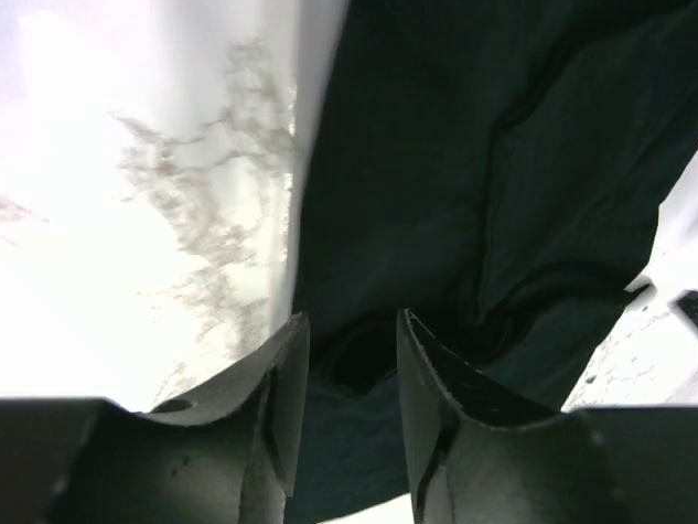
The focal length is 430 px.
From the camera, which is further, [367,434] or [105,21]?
[367,434]

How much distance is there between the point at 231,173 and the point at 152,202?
3.1cm

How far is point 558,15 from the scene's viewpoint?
6.71 inches

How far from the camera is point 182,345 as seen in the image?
20.9 centimetres

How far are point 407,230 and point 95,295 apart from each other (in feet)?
0.450

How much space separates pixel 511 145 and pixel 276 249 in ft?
0.381

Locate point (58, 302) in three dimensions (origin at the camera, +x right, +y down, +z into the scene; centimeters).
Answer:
(-11.7, 1.6, 17.4)

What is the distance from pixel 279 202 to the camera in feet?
0.598

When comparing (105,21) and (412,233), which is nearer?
(105,21)

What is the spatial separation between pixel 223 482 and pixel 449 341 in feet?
0.666

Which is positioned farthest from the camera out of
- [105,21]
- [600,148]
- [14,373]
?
[600,148]

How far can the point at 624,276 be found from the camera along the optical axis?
284 millimetres

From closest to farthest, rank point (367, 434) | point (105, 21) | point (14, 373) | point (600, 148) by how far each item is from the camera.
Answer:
point (105, 21) < point (14, 373) < point (600, 148) < point (367, 434)

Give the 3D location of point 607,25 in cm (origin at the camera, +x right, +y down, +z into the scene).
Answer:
(11.1, -10.1, 18.2)

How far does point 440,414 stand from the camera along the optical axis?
7.0 centimetres

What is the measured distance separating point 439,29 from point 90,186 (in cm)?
13.8

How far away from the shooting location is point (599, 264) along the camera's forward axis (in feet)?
0.889

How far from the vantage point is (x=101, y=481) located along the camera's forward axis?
0.035 metres

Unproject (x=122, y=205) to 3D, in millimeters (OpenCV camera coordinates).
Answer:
(-84, -21, 161)

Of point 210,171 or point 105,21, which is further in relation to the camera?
point 210,171

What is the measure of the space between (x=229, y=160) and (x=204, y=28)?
4.5 cm

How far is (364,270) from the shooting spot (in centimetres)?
21.0

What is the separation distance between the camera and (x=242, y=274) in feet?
0.645
